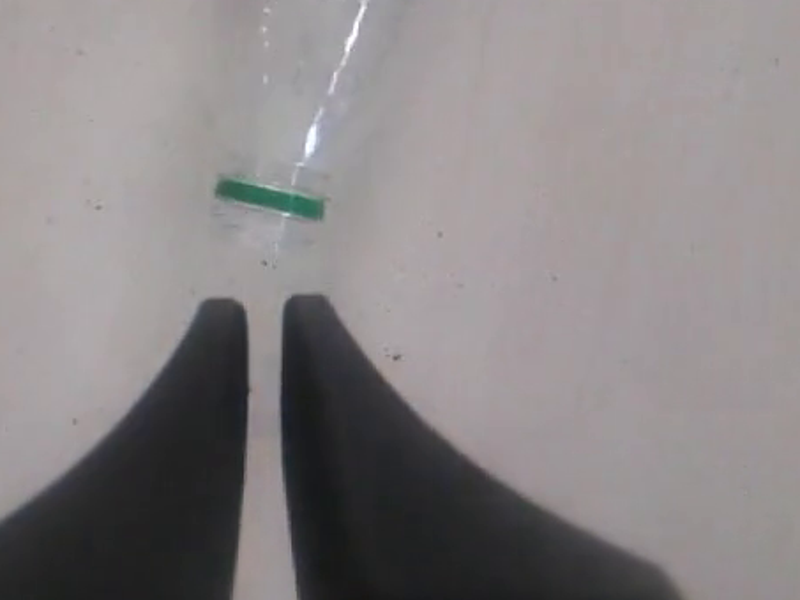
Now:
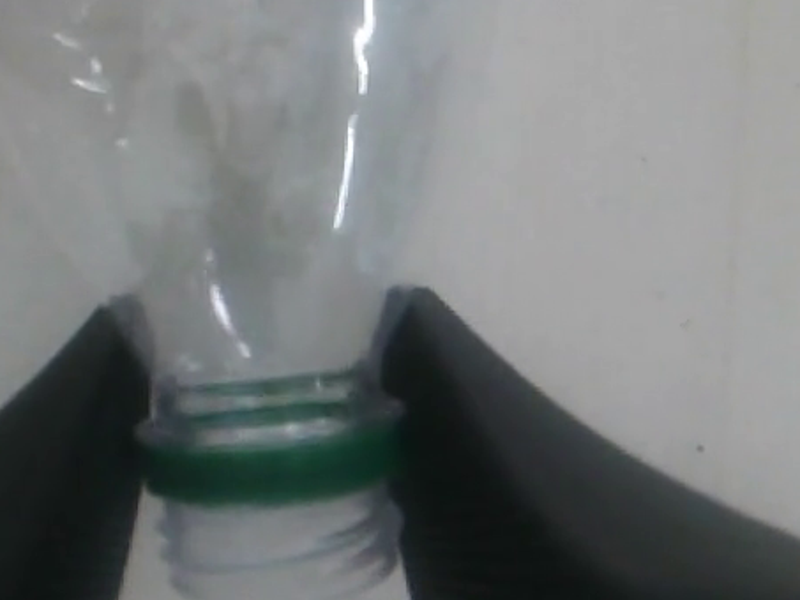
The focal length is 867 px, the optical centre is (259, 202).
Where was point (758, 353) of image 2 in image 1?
[490, 201]
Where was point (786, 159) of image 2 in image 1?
[518, 106]
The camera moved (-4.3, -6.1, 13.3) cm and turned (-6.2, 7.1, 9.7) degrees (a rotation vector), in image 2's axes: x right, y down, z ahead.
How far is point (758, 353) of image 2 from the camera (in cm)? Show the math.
Match in image 1: (490, 201)
Lens distortion: small
Without the rotation = (490, 201) rotated by (6.2, -7.1, -9.7) degrees = (369, 79)
Disparity in x = 369 - 758 = -389 px
Pixels from centre = 369 - 259 = 110 px
Depth = (focal length · move right - pixels from centre · move ahead) / disparity = (867 · (-4.3) - 110 · 13.3) / (-389) = (-3728.1 - 1463) / (-389) = -5191.1 / (-389) = 13.3 cm
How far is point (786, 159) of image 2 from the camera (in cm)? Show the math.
Match in image 1: (518, 106)
Lens distortion: small
Without the rotation = (518, 106) rotated by (6.2, -7.1, -9.7) degrees = (382, -19)
Disparity in x = 382 - 786 = -404 px
Pixels from centre = 382 - 259 = 123 px
Depth = (focal length · move right - pixels from centre · move ahead) / disparity = (867 · (-4.3) - 123 · 13.3) / (-404) = (-3728.1 - 1635.9) / (-404) = -5364 / (-404) = 13.3 cm
